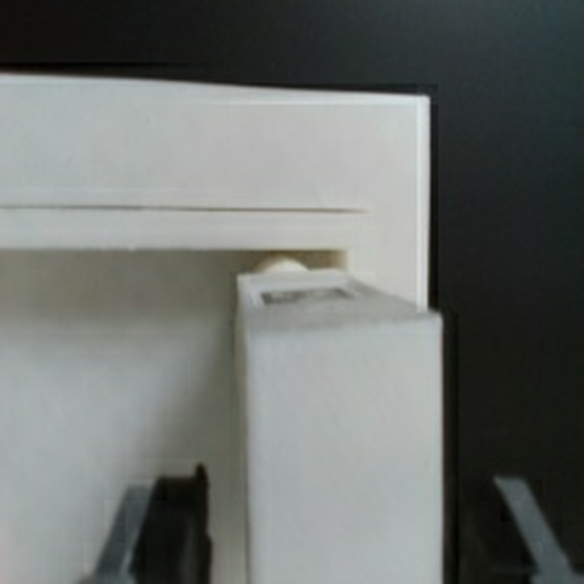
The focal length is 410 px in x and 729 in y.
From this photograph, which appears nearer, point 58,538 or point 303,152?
point 303,152

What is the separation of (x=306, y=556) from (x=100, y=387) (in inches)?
4.21

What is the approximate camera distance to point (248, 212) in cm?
12.2

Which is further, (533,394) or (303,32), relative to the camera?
(533,394)

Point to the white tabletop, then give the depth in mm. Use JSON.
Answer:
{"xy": [157, 314], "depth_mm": 145}

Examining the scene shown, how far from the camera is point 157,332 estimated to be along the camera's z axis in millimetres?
145

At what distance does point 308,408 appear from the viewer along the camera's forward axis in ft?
0.201

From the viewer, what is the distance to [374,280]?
129 millimetres

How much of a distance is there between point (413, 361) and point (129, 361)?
0.367 ft

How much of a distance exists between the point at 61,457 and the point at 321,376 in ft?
0.397

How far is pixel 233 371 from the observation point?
150 millimetres

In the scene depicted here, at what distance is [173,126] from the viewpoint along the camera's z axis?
118mm

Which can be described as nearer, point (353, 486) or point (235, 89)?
point (353, 486)

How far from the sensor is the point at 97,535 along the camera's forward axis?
0.481 ft

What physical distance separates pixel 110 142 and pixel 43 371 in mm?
58

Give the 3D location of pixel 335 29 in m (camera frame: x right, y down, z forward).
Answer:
(0.014, -0.053, 0.152)

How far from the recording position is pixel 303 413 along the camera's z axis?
2.40 inches

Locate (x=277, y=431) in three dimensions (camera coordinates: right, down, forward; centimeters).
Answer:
(-0.3, 1.2, 6.0)

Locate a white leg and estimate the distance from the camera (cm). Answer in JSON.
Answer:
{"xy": [340, 431], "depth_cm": 6.2}
